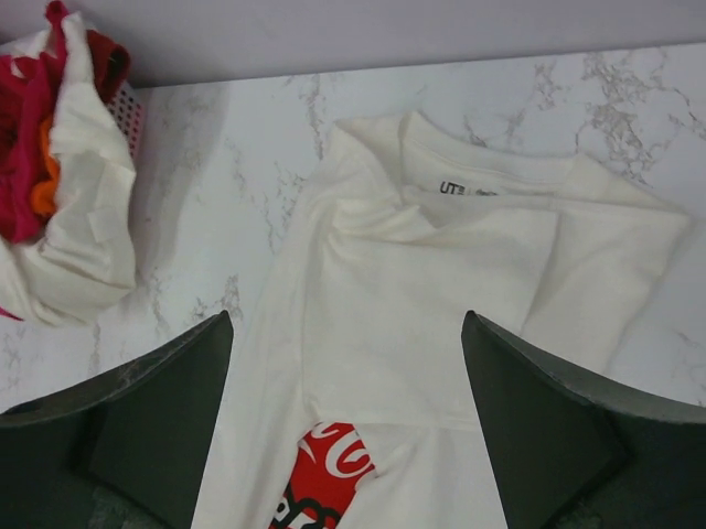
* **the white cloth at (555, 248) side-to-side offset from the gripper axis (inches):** right: 6.2
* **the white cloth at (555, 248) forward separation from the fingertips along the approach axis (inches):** 5.4
